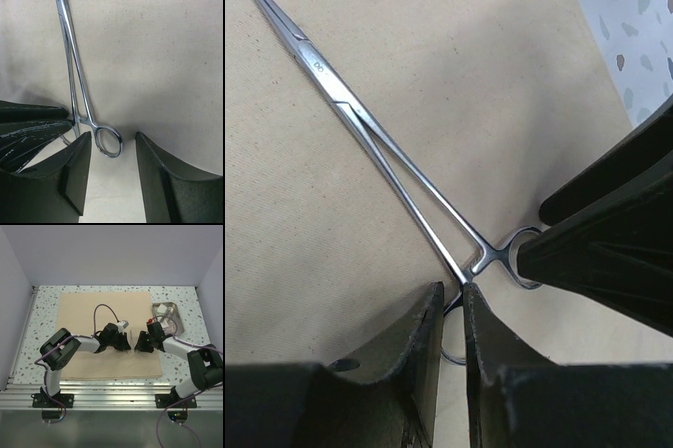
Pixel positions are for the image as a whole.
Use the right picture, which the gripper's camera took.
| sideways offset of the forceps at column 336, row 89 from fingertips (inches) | left by 1.6 |
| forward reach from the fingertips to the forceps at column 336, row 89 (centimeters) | 4.0 |
